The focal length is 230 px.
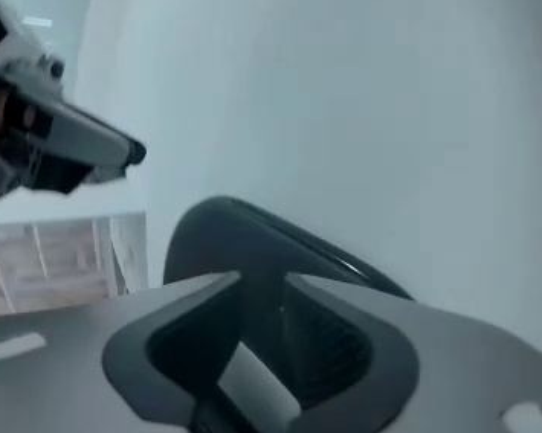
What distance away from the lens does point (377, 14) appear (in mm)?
141

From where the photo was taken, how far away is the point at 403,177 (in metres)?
0.169

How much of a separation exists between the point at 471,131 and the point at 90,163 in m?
0.270

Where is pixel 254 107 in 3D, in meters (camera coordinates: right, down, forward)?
(-0.022, -0.140, 0.275)

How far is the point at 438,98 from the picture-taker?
0.133 metres

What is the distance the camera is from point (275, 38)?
0.739 feet

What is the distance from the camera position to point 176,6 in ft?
1.330

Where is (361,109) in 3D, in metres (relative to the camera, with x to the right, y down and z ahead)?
(0.080, -0.091, 0.179)

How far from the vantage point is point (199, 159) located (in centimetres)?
40.0

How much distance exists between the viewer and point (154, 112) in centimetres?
54.9

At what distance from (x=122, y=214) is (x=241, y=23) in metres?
0.670

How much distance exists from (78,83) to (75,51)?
29.2 centimetres

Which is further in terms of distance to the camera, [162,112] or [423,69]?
[162,112]

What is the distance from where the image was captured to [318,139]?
8.58 inches

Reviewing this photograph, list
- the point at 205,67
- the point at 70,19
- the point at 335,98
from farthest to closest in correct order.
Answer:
the point at 70,19
the point at 205,67
the point at 335,98

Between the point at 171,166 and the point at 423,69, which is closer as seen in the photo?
the point at 423,69

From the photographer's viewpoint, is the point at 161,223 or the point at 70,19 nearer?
the point at 161,223

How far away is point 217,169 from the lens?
362 millimetres

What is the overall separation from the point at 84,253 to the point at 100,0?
2.132 m

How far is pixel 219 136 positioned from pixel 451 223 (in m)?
0.320

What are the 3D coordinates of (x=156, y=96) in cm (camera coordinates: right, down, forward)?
(-31.7, -31.5, 53.1)

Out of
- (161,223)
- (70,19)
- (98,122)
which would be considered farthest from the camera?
(70,19)

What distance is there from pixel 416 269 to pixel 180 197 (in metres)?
0.449
